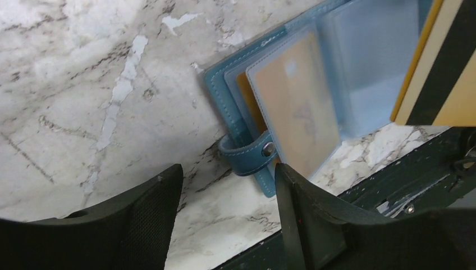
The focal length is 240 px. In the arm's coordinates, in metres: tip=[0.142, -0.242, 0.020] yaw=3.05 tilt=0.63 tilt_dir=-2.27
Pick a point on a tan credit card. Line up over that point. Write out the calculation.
Tan credit card: pixel (286, 77)
Where the gripper would land: (228, 168)
Offset right in the image ≈ 0.033 m
Offset up in the image ≈ 0.054 m
Image right, in the arm's axes = (cos(yaw), sin(yaw)) = (cos(3.05), sin(3.05)) = (-0.996, 0.091)
Image up, in the arm's axes = (-sin(yaw), cos(yaw)) = (-0.091, -0.996)
Move = offset right · image right + offset up · image up = 0.033 · (-0.996, 0.091) + 0.054 · (-0.091, -0.996) = (-0.038, -0.051) m
Goal = tip + move = (0.142, -0.242) + (-0.038, -0.051) = (0.104, -0.293) m
Distance to move = √((-0.038)² + (-0.051)²) = 0.064 m
Lined up already (within 0.02 m)? 0.064 ≥ 0.02, so no
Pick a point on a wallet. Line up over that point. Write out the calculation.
Wallet: pixel (305, 88)
Where the gripper would land: (228, 168)
Offset right in the image ≈ 0.049 m
Offset up in the image ≈ 0.047 m
Image right, in the arm's axes = (cos(yaw), sin(yaw)) = (cos(3.05), sin(3.05)) = (-0.996, 0.091)
Image up, in the arm's axes = (-sin(yaw), cos(yaw)) = (-0.091, -0.996)
Move = offset right · image right + offset up · image up = 0.049 · (-0.996, 0.091) + 0.047 · (-0.091, -0.996) = (-0.053, -0.042) m
Goal = tip + move = (0.142, -0.242) + (-0.053, -0.042) = (0.089, -0.284) m
Distance to move = √((-0.053)² + (-0.042)²) = 0.068 m
Lined up already (within 0.02 m)? 0.068 ≥ 0.02, so no
